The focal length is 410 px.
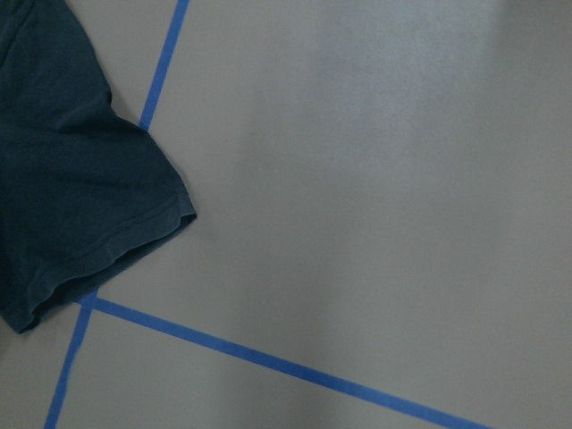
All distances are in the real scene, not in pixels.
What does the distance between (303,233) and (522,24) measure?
236 millimetres

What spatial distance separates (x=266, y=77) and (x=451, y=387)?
27.7 centimetres

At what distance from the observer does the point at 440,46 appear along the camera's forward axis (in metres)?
0.325

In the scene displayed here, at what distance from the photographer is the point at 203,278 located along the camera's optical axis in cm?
32.6

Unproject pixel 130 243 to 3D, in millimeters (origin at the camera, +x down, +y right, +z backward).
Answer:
(24, -124, -328)

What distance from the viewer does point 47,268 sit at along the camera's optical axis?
0.334m

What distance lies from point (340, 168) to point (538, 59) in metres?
0.174

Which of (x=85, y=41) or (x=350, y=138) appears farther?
(x=85, y=41)

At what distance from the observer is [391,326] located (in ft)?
1.016

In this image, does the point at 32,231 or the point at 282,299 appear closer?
the point at 282,299

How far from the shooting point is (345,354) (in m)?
0.312

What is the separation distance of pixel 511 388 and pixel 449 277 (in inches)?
3.56

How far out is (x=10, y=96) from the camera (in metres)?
0.349

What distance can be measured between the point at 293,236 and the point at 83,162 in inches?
7.18

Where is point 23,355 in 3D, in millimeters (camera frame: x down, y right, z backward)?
(116, -215, -336)

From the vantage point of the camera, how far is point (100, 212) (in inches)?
13.16

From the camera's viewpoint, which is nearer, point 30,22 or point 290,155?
point 290,155

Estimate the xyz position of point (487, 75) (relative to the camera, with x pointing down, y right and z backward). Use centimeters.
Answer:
(-10.7, 15.5, -32.0)

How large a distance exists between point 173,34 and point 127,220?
0.159 metres

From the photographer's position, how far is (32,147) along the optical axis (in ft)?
1.123

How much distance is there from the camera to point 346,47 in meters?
0.331
